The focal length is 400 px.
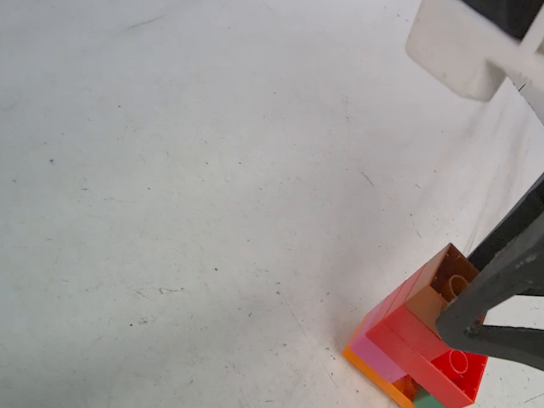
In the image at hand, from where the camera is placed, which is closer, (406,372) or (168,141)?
(406,372)

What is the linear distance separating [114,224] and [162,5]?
6.74 inches

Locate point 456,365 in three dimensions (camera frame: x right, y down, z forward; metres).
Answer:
(0.091, 0.076, 0.180)

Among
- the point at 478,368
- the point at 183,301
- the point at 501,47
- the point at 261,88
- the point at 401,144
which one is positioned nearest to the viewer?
the point at 501,47

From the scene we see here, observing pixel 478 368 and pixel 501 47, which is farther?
pixel 478 368

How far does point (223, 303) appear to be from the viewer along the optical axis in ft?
0.730

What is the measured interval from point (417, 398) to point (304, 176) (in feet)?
0.518

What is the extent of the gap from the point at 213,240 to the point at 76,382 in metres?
0.086

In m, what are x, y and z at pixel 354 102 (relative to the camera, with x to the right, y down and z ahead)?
(0.073, -0.083, 0.357)

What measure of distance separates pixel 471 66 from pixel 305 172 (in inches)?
7.47

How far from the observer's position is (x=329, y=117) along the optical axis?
334 mm

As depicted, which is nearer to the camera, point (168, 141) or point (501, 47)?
point (501, 47)

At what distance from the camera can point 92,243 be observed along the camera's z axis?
22.1 cm

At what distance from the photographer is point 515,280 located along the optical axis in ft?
0.382

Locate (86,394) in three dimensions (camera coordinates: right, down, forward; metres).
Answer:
(-0.071, 0.073, 0.186)

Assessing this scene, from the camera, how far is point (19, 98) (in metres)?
0.253

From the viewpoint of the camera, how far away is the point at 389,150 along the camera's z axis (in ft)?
1.120

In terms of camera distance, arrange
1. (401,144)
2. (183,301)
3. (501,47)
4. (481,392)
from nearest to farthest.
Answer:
(501,47) < (183,301) < (481,392) < (401,144)

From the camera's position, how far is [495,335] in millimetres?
143

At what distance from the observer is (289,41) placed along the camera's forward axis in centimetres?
36.7

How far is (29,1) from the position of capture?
0.289 metres

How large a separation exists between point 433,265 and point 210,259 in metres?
0.120

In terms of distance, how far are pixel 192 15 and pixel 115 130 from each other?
122 mm
